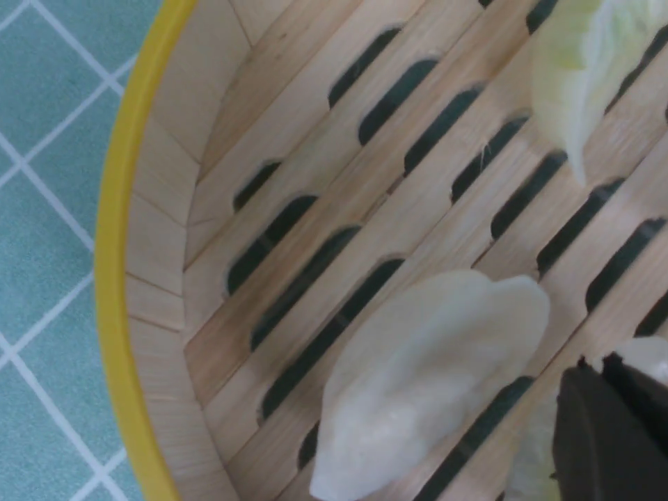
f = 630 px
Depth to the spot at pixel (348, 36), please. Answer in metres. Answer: Approx. 0.186 metres.
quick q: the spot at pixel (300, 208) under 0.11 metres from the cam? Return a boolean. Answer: False
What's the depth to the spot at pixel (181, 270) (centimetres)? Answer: Approx. 17.6 centimetres.
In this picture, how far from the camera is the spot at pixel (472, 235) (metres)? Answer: Approx. 0.169 metres.
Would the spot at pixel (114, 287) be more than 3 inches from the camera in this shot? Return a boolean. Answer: True
